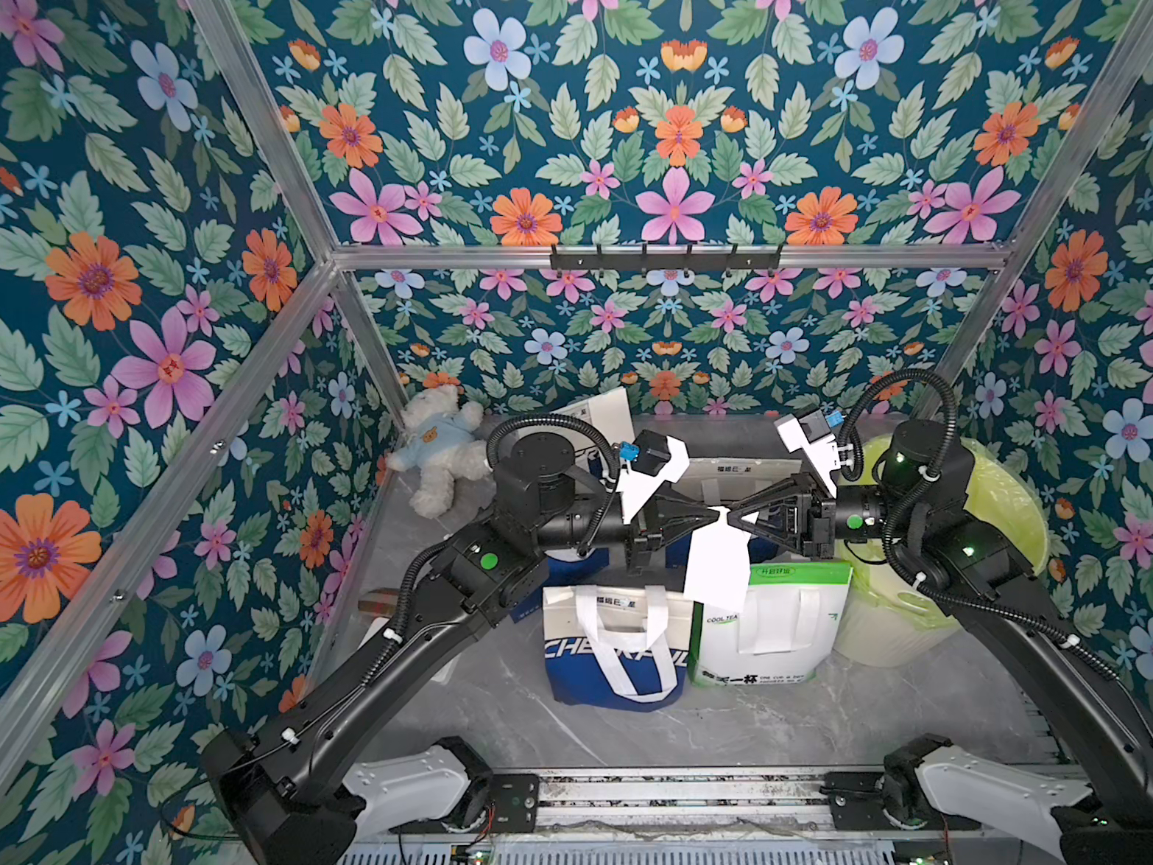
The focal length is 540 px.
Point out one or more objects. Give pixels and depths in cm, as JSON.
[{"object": "white teddy bear blue shirt", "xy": [439, 440], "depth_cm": 106.4}]
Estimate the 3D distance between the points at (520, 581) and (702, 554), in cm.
22.3
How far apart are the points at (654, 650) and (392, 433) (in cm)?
84.5
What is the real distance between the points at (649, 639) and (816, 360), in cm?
76.3
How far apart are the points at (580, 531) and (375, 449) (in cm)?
80.8
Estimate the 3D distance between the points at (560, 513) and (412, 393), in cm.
86.2
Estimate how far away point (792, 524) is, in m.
0.556
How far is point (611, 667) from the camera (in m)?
0.701
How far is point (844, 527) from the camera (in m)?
0.544
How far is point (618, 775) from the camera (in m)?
0.784
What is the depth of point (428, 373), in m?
1.168
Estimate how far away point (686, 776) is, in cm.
78.4
